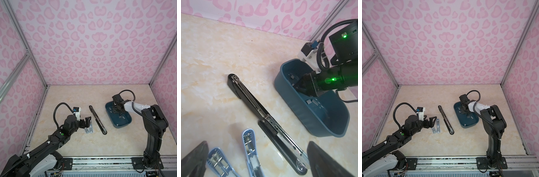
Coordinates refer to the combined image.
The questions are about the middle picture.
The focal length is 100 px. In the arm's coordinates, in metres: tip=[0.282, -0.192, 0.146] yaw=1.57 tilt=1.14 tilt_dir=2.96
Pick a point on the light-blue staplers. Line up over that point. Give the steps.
Light-blue staplers: pixel (250, 153)
Going straight down, the gripper lands at: (229, 159)
Offset right in the image ≈ 0.036 m
Offset up in the image ≈ 0.008 m
Image right, in the arm's axes = (cos(yaw), sin(yaw)) = (cos(1.57), sin(1.57)) = (0.001, 1.000)
Image up, in the arm's axes = (-sin(yaw), cos(yaw)) = (-1.000, 0.001)
Move = offset right × image right + offset up × image up = 0.036 × (0.001, 1.000) + 0.008 × (-1.000, 0.001) = (-0.008, 0.036) m
Target = tip + move = (0.282, -0.192) + (-0.008, 0.036) = (0.274, -0.156) m
Distance to move = √((-0.008)² + 0.036²) = 0.037 m
Lined up before the move (within 0.02 m)? 0.037 ≥ 0.02, so no
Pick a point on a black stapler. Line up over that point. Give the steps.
Black stapler: pixel (257, 108)
Going straight down, the gripper lands at: (229, 159)
Offset right in the image ≈ 0.048 m
Offset up in the image ≈ 0.097 m
Image right, in the arm's axes = (cos(yaw), sin(yaw)) = (cos(1.57), sin(1.57)) = (0.001, 1.000)
Image up, in the arm's axes = (-sin(yaw), cos(yaw)) = (-1.000, 0.001)
Move = offset right × image right + offset up × image up = 0.048 × (0.001, 1.000) + 0.097 × (-1.000, 0.001) = (-0.097, 0.048) m
Target = tip + move = (0.282, -0.192) + (-0.097, 0.048) = (0.185, -0.144) m
Distance to move = √((-0.097)² + 0.048²) = 0.108 m
Lined up before the move (within 0.02 m)? 0.108 ≥ 0.02, so no
